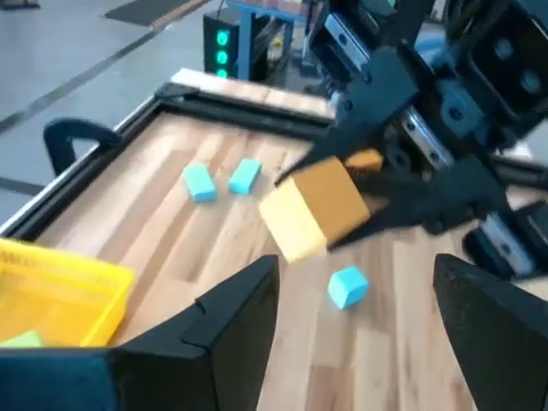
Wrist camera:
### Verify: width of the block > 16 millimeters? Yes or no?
yes

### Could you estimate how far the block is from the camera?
The block is at a depth of 141 millimeters.

